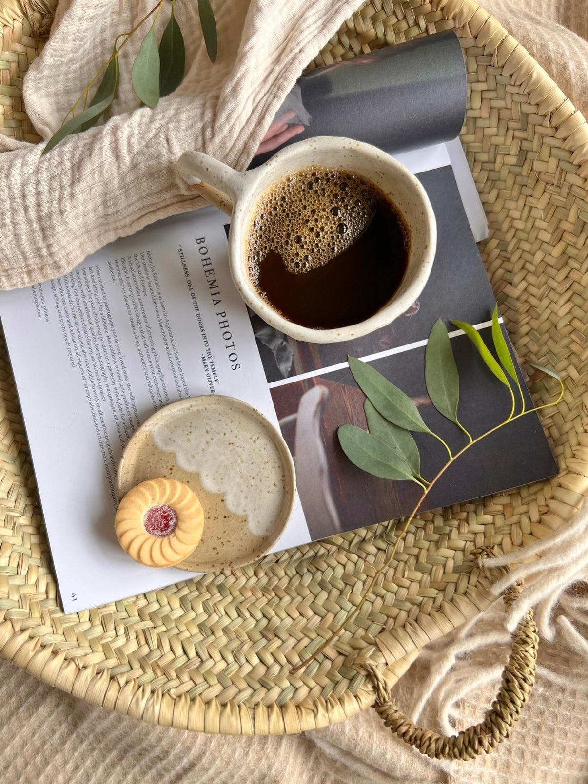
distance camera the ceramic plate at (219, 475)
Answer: around 0.540 m
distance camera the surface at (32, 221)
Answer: around 0.514 m
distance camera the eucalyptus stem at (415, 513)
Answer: around 0.554 m
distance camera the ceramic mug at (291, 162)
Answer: around 0.499 m
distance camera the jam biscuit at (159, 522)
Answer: around 0.516 m
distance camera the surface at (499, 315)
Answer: around 0.561 m
